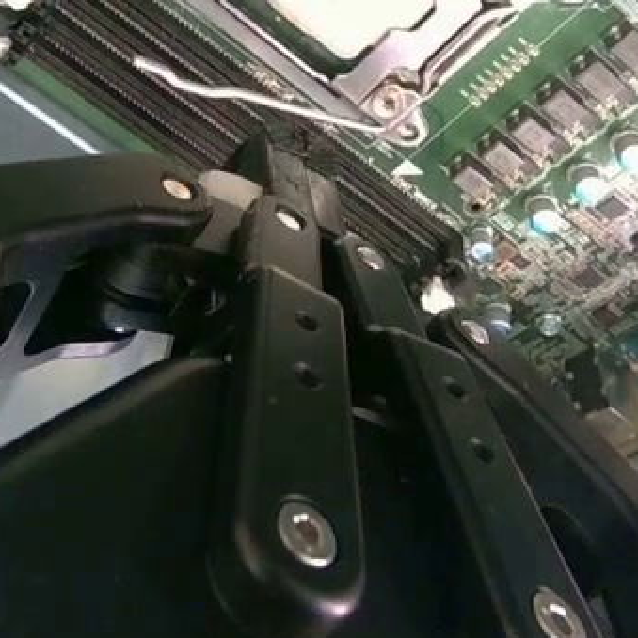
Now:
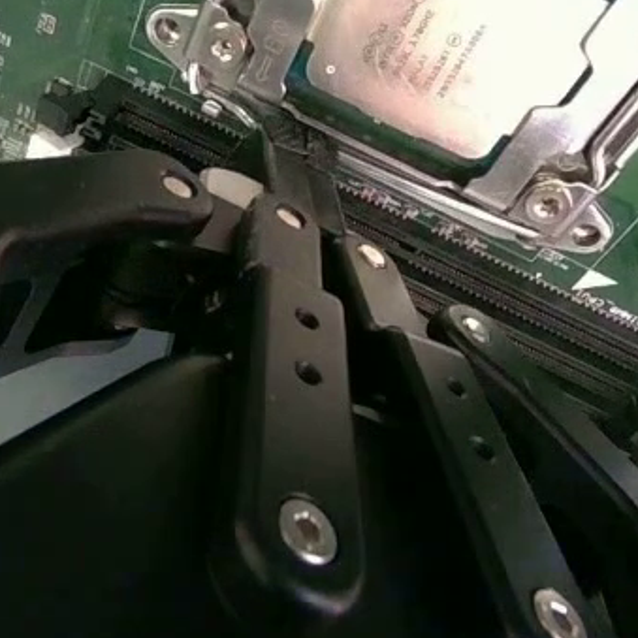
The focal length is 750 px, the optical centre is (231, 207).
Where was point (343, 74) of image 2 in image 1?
out of view
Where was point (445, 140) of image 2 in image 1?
[327, 41]
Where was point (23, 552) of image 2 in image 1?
on the gripper
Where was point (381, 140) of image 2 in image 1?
[280, 32]
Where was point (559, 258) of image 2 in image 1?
[387, 148]
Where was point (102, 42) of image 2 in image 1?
out of view
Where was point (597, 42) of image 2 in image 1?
out of view
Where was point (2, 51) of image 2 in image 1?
out of view
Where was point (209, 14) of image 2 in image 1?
out of view
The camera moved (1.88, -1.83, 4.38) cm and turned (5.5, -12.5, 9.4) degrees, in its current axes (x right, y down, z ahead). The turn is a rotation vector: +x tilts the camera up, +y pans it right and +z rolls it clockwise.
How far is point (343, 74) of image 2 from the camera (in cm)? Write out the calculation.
In image 1: out of view, so can't triangulate
Depth ≈ 13.8 cm
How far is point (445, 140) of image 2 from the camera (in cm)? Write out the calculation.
In image 1: (327, 41)
Lens distortion: small
Corrected for the turn = (327, 41) rotated by (-5.5, 12.5, -9.4) degrees = (473, 81)
Disparity in y = 81 - 140 = -59 px
Pixels from centre = 81 - 207 = -126 px
Depth = (focal length · move down - pixels from centre · move ahead) / disparity = (750 · (-1.83) - (-126) · 4.38) / (-59) = (-1372.5 - (-551.88)) / (-59) = -820.62 / (-59) = 13.9 cm
